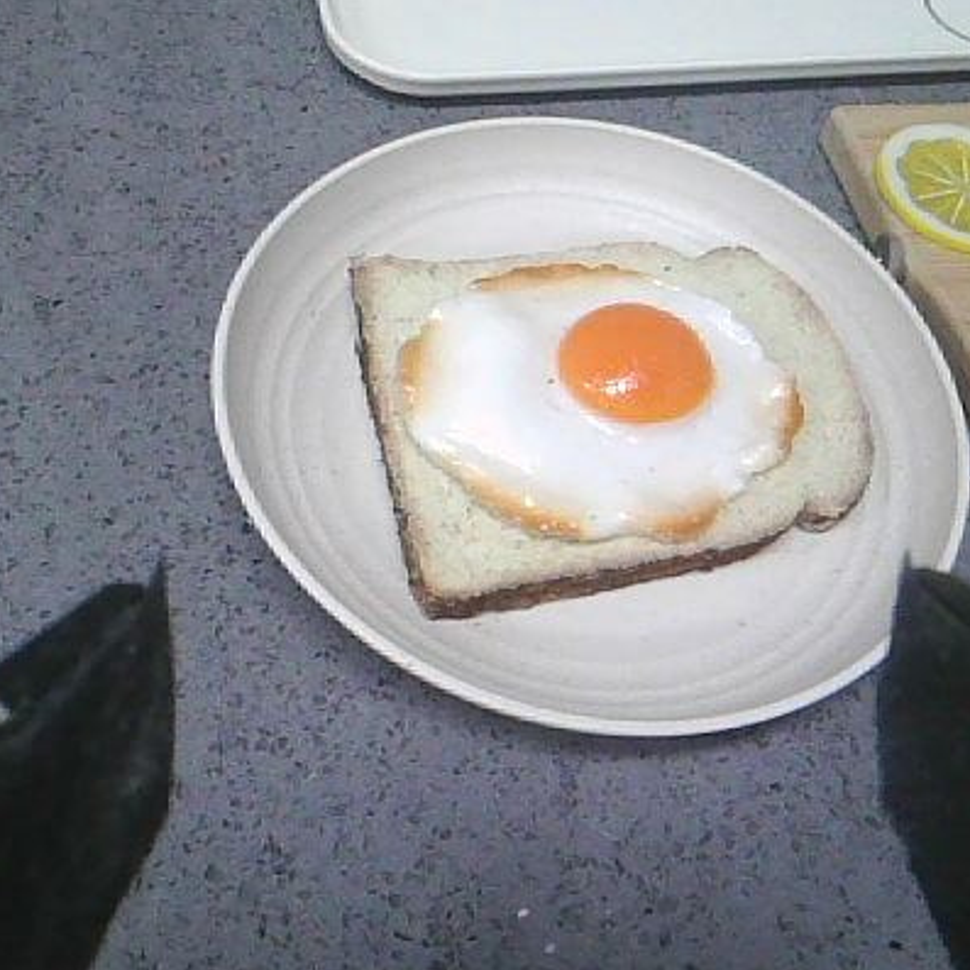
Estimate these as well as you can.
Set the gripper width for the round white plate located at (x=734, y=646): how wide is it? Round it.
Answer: 20 cm
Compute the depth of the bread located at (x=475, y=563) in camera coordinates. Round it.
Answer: 28 cm
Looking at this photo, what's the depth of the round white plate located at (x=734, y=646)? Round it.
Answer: 29 cm
